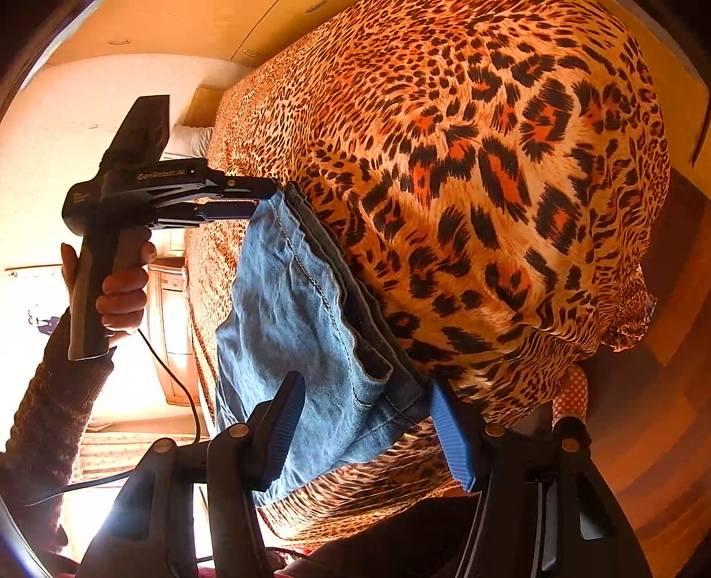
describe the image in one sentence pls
A wrist-camera view of black gripper jaws and a second handheld gripper around a blue denim item on an animal-print cover in a brightly lit room.

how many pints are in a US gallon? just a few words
8 pints

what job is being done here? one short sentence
Someone is using handheld grippers to handle or fold a piece of denim.

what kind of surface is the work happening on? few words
a bed with a leopard-print cover

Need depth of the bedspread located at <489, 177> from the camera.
The bedspread located at <489, 177> has a depth from the camera of 0.091 m.

